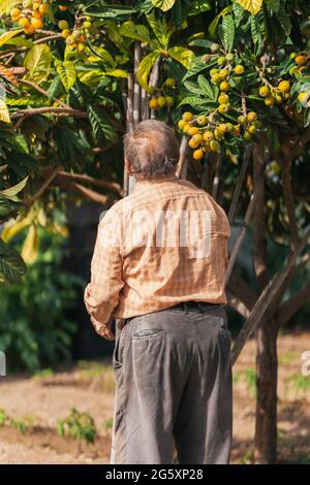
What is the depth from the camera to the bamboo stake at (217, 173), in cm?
864.8
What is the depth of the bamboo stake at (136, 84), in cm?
805.5
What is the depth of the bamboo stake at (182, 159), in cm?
819.5
